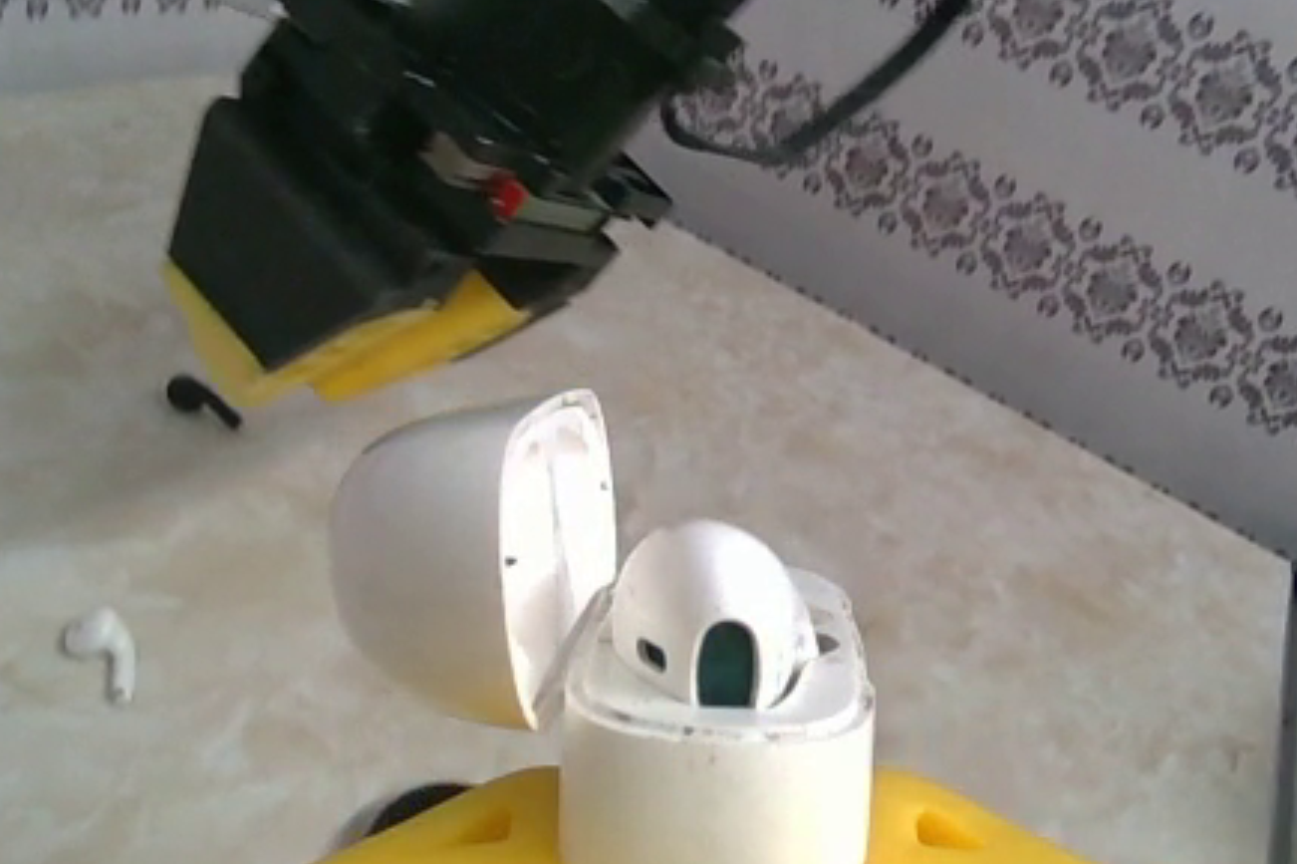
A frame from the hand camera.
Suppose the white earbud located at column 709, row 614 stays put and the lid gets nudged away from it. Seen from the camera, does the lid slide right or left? left
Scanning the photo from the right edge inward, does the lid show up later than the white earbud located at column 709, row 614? yes
